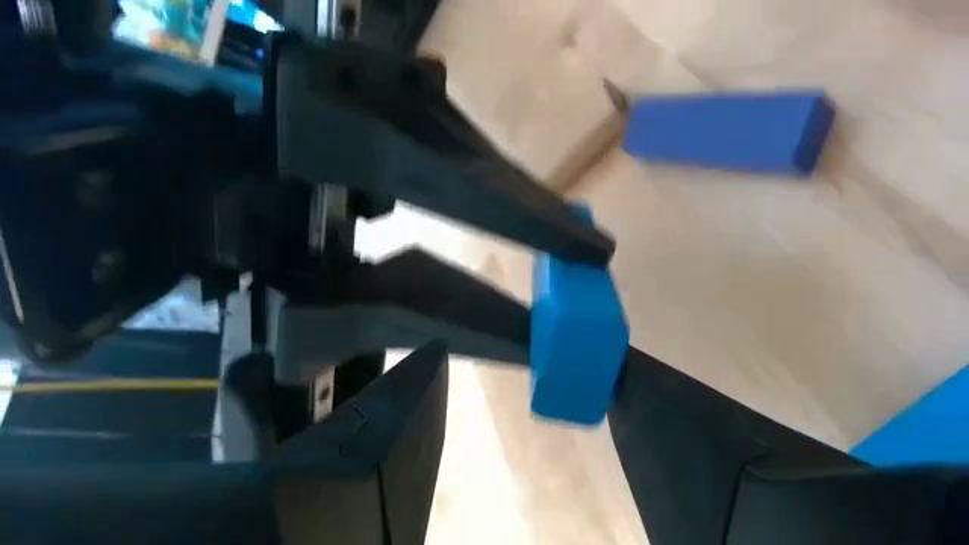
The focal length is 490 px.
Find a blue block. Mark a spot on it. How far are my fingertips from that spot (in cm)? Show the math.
Where the fingertips would meet: pixel (534, 363), depth ≈ 11.0 cm
Blue block: pixel (732, 130), depth ≈ 17.3 cm
Ahead = object depth - fingertip depth = 17.3 - 11.0 = 6.3 cm
Right of the fingertips ≈ 7.6 cm
Down from the fingertips ≈ -7.1 cm
Straight-line distance = √(ahead² + right² + down²) = √(6.3² + 7.6² + (-7.1)²) = 12.2 cm
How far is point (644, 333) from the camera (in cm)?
20.2
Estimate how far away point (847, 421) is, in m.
0.139
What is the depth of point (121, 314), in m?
0.123
